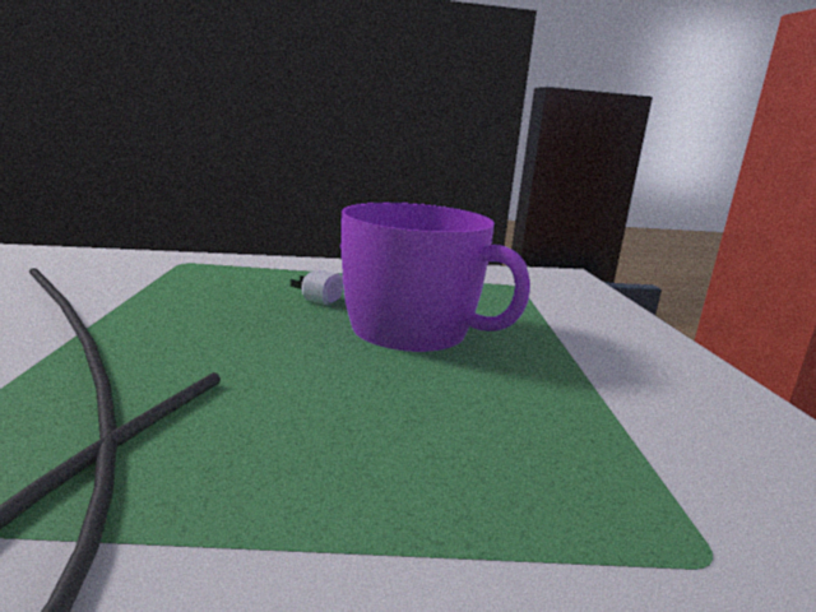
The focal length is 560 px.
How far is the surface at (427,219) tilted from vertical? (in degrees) 1
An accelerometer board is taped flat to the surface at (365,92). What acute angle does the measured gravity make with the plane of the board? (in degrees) 0
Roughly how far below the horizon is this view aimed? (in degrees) 19
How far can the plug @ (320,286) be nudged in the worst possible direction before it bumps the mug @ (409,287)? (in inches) 0.9
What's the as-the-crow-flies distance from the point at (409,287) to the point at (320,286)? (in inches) 4.2
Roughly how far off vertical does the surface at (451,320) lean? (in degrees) 11
